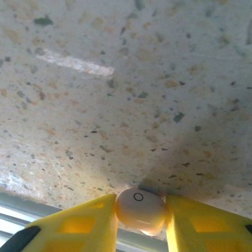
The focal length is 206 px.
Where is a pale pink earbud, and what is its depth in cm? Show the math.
Pixel: (140, 210)
Endpoints: (116, 202), (164, 219)
Span in the image = √((164 - 116)² + (219 - 202)²) = 51 px
Real span ≈ 2.1 cm
Distance = focal length · real span / span in the image = 206 · 2.1 / 51 = 8.5 cm
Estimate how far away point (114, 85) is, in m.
0.063
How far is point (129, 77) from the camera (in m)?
0.061
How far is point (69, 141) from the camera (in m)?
0.082
